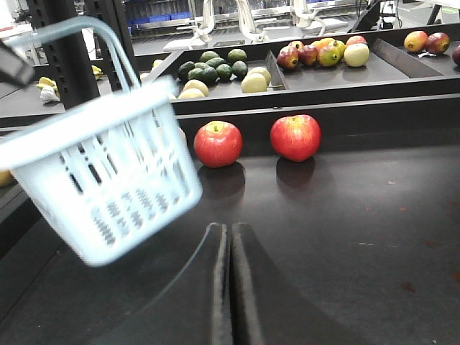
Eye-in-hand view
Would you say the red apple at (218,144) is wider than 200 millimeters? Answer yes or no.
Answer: No.
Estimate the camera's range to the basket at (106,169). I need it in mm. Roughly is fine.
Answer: 385
